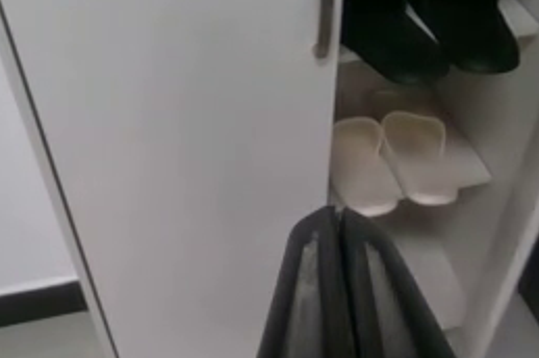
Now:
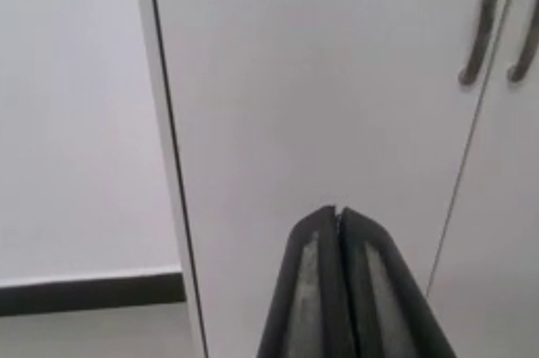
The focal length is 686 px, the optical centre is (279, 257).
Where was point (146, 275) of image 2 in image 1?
[44, 287]
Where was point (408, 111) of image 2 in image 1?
[271, 90]
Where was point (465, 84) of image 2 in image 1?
[319, 57]
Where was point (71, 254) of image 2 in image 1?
out of view
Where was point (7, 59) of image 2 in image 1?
out of view
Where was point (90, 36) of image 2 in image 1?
out of view
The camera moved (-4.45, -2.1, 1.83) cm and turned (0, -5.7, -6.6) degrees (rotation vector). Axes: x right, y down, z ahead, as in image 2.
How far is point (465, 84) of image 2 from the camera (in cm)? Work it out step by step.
Same point in image 1: (319, 57)
Lens distortion: small
With the camera's turn undone = (319, 57) rotated by (0, 5.7, 6.6) degrees = (411, 64)
Shift in x = 411 − 465 = -54 px
Pixels from centre = 411 − 279 = 132 px
Depth = (focal length × move right − pixels from centre × move ahead) ÷ shift = (686 × (-4.45) − 132 × 1.83) ÷ (-54) = (-3052.7 − 241.56) ÷ (-54) = -3294.26 ÷ (-54) = 61.0 cm
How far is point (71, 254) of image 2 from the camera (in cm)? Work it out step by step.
Same point in image 1: out of view, so can't triangulate
Estimated depth ≈ 119.8 cm
